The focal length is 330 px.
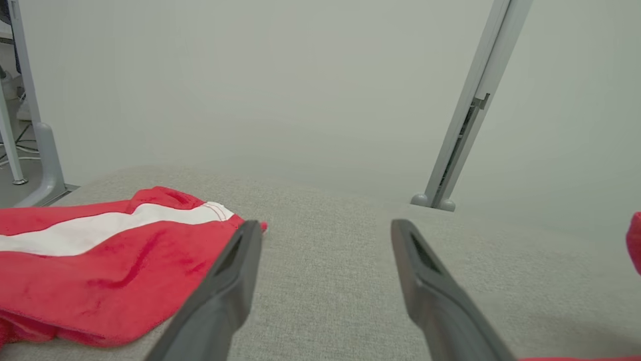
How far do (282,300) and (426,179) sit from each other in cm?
59.5

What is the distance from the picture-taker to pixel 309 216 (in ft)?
1.233

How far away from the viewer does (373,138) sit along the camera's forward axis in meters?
0.735

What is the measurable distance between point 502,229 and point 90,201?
507mm

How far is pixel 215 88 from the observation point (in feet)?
2.349

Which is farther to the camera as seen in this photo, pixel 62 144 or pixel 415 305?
pixel 62 144

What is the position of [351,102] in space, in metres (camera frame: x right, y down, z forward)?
(0.066, -0.165, 0.709)

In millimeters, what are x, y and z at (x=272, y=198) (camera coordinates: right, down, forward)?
(-60, 24, 405)

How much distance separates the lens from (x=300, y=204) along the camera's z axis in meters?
0.402

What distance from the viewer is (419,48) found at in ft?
2.170

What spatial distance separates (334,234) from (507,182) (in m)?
0.594

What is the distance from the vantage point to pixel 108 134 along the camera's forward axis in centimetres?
77.4

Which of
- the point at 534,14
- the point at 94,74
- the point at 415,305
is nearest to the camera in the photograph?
the point at 415,305

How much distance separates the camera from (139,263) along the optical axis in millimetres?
251

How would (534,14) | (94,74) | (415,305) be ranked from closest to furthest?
1. (415,305)
2. (534,14)
3. (94,74)

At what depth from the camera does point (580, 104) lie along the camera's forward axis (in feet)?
2.207

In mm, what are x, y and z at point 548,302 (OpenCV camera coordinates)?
(219, 117, 290)

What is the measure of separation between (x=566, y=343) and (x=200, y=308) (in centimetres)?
31.1

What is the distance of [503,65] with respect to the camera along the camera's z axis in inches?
26.07

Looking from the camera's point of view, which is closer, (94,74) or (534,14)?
(534,14)

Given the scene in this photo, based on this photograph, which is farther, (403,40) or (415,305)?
(403,40)

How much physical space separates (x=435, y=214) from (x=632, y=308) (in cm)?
23.2

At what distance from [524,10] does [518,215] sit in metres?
0.456
